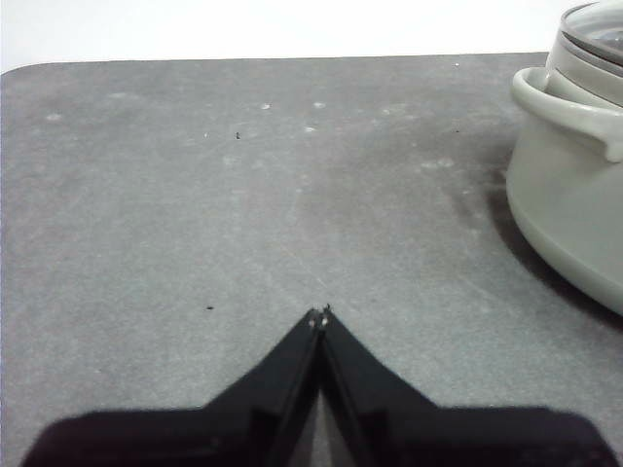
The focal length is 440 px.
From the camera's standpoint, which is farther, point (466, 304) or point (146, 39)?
point (146, 39)

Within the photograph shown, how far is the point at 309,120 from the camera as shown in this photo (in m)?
0.492

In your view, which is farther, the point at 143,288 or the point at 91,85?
the point at 91,85

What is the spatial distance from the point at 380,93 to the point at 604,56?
355mm

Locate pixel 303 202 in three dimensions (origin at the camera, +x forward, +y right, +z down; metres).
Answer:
(0.360, -0.013, -0.026)

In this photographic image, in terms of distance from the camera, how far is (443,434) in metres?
0.053

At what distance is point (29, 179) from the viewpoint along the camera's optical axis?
38.3cm

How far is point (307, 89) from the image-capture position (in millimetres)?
570

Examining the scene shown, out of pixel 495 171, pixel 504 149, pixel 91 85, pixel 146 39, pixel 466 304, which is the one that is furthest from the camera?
pixel 146 39

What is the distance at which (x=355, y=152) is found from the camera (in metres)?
0.433

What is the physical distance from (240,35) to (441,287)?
0.536m

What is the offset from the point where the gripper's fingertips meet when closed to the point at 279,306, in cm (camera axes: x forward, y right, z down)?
(13.7, -2.4, 1.8)

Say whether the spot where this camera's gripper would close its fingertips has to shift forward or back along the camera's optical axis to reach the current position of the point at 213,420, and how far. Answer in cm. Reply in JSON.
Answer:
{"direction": "back", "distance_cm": 7.7}

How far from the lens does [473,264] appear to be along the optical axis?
303 millimetres

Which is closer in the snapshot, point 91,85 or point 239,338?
point 239,338

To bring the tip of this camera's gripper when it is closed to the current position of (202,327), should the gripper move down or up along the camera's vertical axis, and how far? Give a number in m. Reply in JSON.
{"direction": "down", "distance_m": 0.027}

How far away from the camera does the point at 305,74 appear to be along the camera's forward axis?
2.021 ft

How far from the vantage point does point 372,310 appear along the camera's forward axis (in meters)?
0.268

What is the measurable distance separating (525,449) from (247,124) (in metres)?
0.466

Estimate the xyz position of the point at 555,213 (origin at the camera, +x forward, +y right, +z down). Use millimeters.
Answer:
(259, 138, -12)

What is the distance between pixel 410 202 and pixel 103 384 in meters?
0.251

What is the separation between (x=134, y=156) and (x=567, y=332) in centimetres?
37.9

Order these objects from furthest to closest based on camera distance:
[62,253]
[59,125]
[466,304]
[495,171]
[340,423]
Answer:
[59,125], [495,171], [62,253], [466,304], [340,423]

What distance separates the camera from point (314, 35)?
670mm

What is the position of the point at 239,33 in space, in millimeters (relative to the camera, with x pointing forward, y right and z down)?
(657, -117, -297)

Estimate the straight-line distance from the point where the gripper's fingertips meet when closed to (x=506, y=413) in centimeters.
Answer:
8.0

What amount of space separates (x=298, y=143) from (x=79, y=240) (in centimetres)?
22.1
